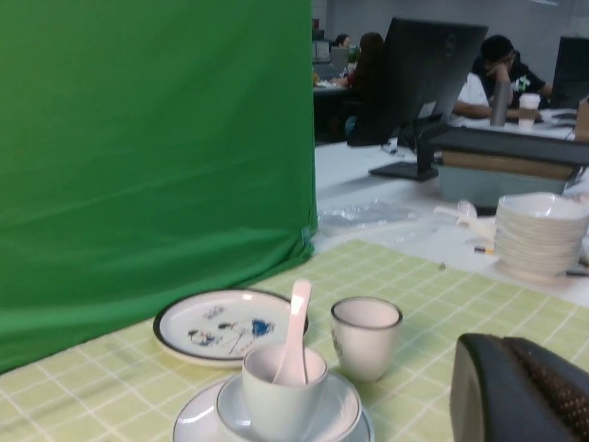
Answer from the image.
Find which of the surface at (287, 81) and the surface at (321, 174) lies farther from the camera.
The surface at (321, 174).
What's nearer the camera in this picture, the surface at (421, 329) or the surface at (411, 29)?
The surface at (421, 329).
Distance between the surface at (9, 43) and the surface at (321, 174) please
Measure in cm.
105.9 cm.
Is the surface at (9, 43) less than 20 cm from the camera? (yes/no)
No.
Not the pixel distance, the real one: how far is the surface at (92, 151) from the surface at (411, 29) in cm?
90.8 cm.
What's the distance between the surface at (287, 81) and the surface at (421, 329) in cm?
40.3 cm.
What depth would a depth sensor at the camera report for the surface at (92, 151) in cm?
63.3 cm.
